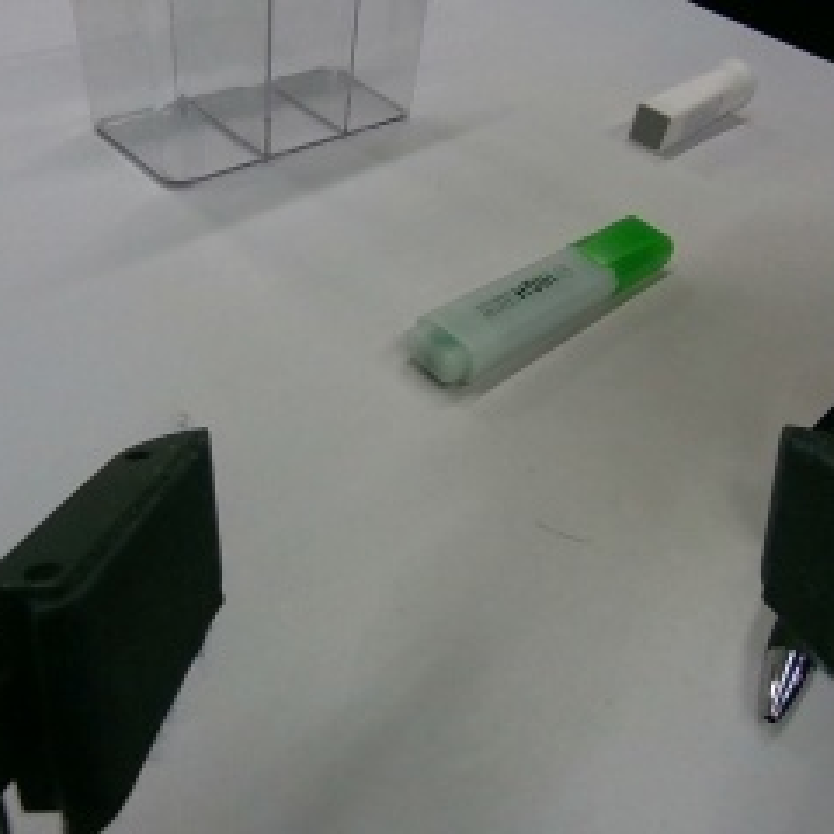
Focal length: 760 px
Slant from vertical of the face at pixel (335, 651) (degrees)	90 degrees
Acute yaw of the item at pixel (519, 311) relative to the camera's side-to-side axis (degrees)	43 degrees
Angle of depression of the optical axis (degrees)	46 degrees
